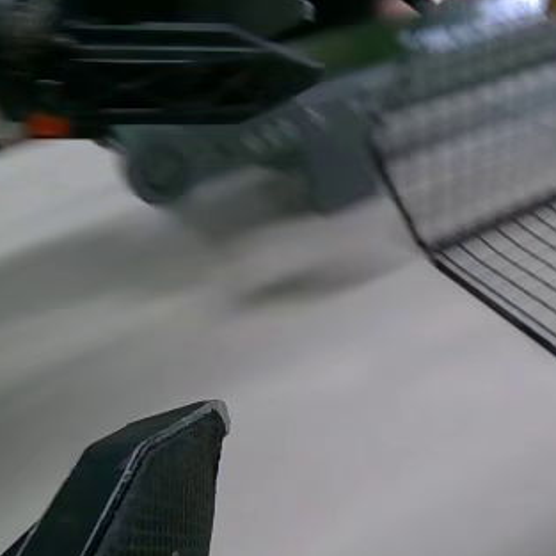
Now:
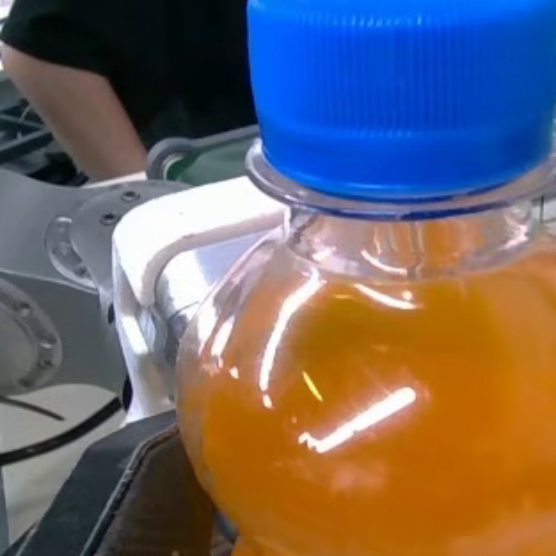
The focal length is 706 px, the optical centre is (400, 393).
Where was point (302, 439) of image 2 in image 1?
moved
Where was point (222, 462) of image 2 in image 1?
moved
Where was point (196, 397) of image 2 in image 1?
moved
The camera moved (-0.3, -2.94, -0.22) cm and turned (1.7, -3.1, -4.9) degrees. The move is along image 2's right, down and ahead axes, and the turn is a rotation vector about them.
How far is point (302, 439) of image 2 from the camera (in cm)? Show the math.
Same point in image 1: it moved, so can't triangulate
Estimated depth ~ 7.0 cm
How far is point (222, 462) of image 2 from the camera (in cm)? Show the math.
Same point in image 1: it moved, so can't triangulate
Estimated depth ~ 7.6 cm
